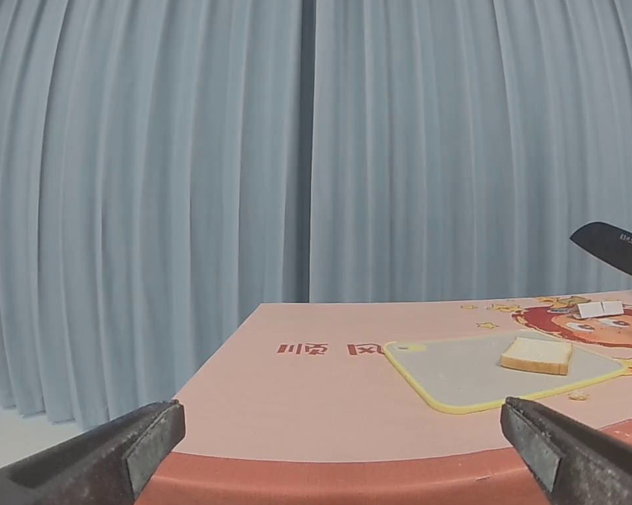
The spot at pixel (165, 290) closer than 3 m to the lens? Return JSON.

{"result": true}

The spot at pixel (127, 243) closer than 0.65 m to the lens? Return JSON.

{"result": false}

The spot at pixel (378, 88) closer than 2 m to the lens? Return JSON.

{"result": true}

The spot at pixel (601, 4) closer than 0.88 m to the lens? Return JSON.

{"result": false}

